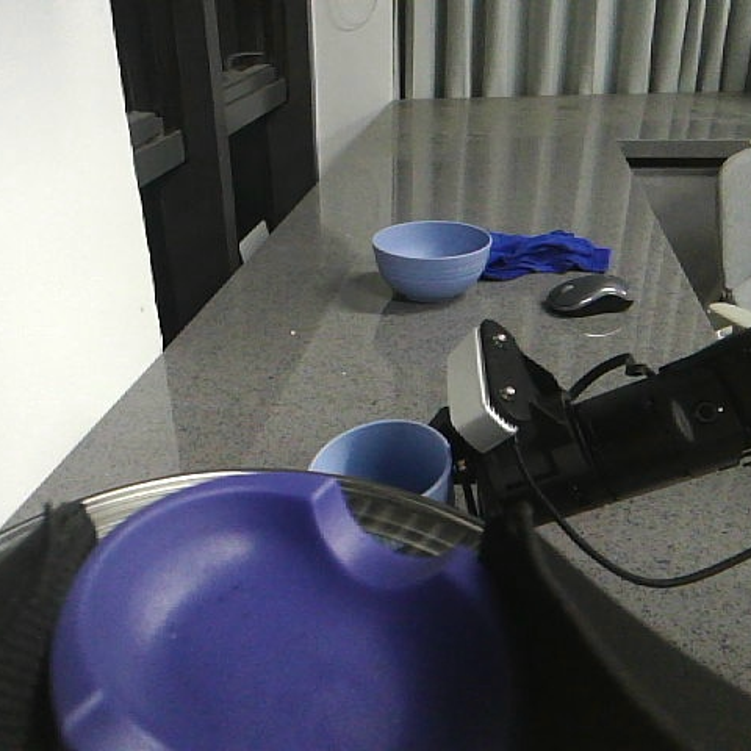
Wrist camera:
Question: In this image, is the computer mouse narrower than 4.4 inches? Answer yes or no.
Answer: yes

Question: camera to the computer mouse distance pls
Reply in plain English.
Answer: Seen from the camera, the computer mouse lies at a depth of 34.5 inches.

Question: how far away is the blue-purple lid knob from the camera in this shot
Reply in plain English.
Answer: Along the camera's viewing axis, the blue-purple lid knob is 3.6 inches out.

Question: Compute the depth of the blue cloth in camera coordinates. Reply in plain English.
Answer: From the lens, the blue cloth is about 39.8 inches away.

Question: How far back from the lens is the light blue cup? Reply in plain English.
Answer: From the lens, the light blue cup is about 19.1 inches away.

